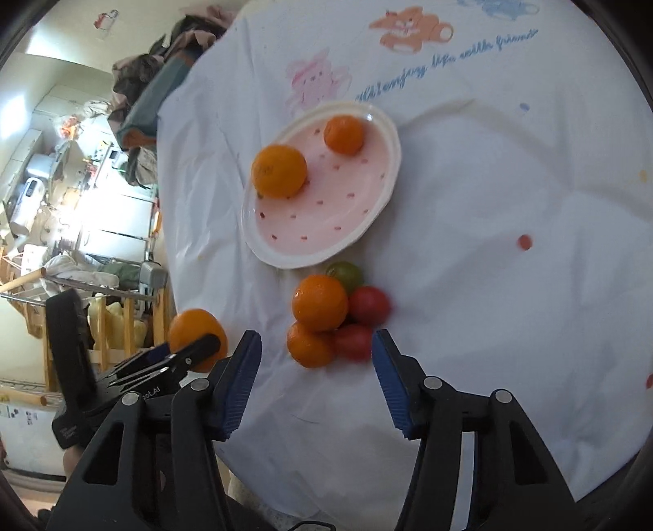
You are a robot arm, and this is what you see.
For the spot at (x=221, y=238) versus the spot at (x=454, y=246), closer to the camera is the spot at (x=454, y=246).
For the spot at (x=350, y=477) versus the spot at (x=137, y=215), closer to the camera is the spot at (x=350, y=477).
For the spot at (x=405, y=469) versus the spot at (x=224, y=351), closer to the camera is the spot at (x=405, y=469).
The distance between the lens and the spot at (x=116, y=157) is 188.2 cm.
